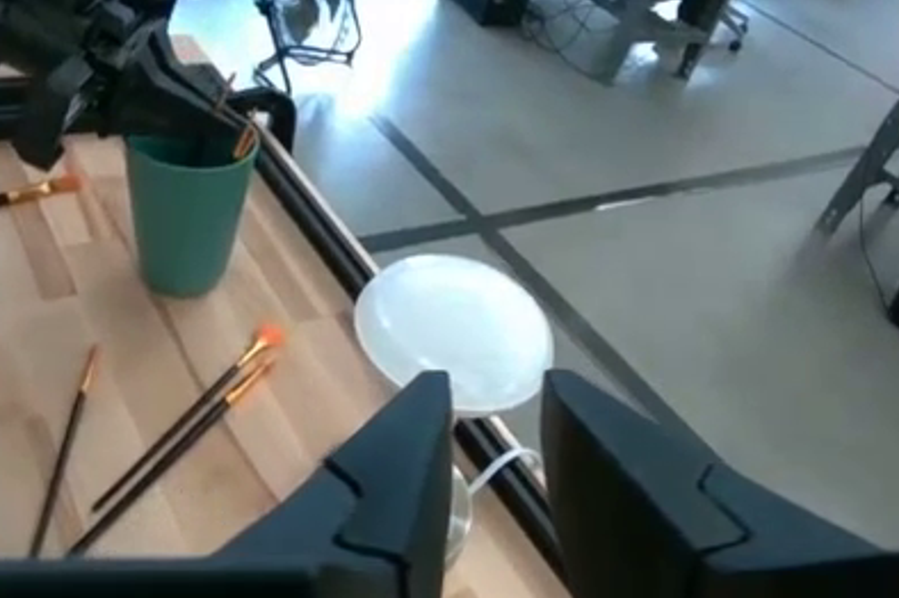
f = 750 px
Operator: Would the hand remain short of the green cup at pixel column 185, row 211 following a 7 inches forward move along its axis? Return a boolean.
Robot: true
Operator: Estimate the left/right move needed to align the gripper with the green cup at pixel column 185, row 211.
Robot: 17.6 centimetres to the left, approximately.
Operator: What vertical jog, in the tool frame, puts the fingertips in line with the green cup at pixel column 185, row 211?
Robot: It's 7.0 centimetres down in the gripper's frame.
